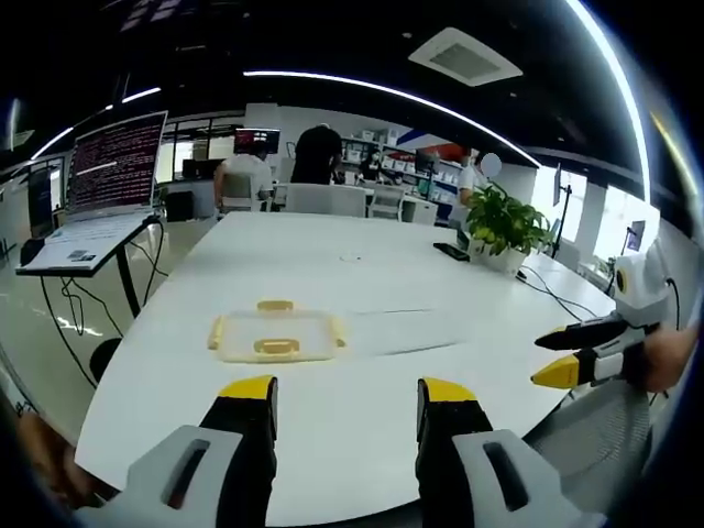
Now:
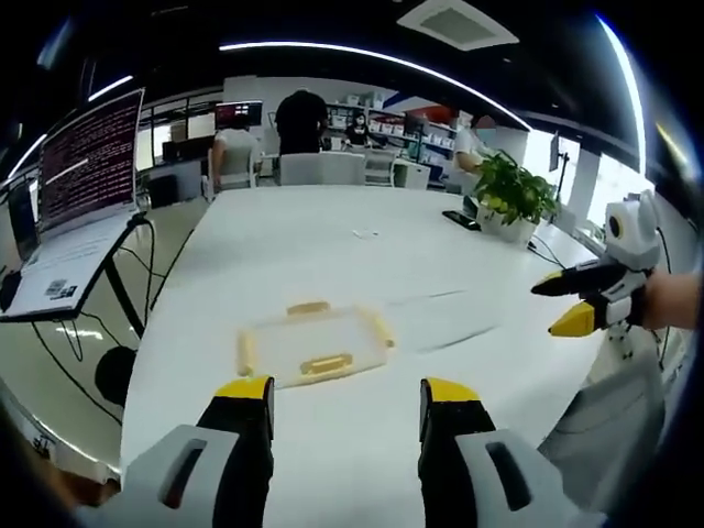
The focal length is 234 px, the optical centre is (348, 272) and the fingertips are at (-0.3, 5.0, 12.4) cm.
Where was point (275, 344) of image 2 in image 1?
[242, 330]
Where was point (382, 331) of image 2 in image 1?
[333, 331]
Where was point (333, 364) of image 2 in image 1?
[281, 347]
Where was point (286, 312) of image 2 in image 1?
[257, 307]
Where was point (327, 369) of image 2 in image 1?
[276, 351]
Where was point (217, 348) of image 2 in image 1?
[195, 327]
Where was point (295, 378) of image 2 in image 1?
[249, 356]
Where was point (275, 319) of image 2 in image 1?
[248, 313]
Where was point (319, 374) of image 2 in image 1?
[269, 355]
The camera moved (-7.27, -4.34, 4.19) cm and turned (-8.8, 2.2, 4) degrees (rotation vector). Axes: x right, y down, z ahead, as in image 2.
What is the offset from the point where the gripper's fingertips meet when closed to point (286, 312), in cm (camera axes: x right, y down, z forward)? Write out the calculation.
In image 1: (257, 307)
Lens distortion: too large to triangulate
Estimated depth ≈ 30.6 cm
Right of the camera ≈ -8.5 cm
Down from the camera ≈ 5.5 cm
From the fingertips = (right, down, depth) - fingertips = (-8.5, 5.5, 30.6) - (-0.3, 5.0, 12.4) = (-8.2, 0.5, 18.2) cm
If I closed now, would that point be between the fingertips? no
